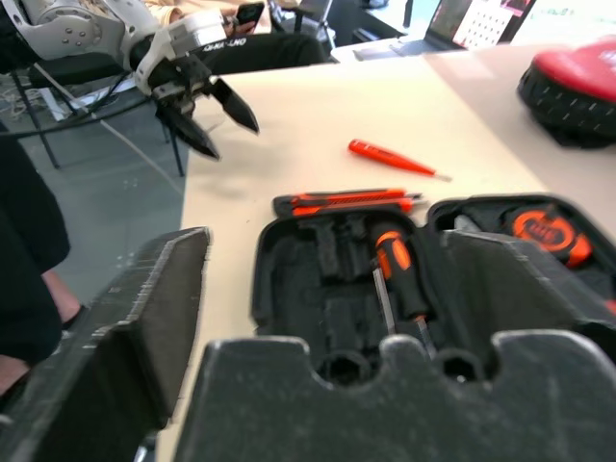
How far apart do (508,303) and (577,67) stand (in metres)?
0.50

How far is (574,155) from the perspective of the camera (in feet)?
1.44

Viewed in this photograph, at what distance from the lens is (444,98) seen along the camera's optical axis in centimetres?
55.1

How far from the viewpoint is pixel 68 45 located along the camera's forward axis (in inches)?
14.26

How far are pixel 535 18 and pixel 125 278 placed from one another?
1.08 meters

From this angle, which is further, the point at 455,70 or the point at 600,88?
the point at 455,70

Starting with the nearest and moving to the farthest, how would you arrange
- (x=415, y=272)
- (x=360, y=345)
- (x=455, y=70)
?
(x=360, y=345) < (x=415, y=272) < (x=455, y=70)

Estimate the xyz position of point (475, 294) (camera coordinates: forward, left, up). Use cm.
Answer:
(8.7, -4.0, -1.5)

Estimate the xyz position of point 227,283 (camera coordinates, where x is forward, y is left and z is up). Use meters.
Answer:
(0.332, 0.066, -0.046)

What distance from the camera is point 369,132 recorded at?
1.615 ft

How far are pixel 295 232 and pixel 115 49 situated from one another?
0.861 feet

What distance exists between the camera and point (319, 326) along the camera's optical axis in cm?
29.0

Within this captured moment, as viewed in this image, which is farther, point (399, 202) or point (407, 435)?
point (399, 202)

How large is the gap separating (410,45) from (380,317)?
3.503 ft

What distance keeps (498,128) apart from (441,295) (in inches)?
12.20

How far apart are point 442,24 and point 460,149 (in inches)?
32.19

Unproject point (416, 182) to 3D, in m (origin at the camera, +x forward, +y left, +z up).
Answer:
(0.414, -0.122, 0.052)

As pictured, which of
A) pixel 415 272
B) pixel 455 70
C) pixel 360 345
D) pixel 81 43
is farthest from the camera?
pixel 455 70

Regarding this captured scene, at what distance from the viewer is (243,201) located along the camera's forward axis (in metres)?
0.41

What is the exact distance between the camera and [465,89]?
571 millimetres

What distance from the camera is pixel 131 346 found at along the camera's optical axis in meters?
0.06

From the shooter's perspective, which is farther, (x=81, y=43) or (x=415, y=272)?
(x=81, y=43)

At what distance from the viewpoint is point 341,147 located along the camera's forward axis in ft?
1.54
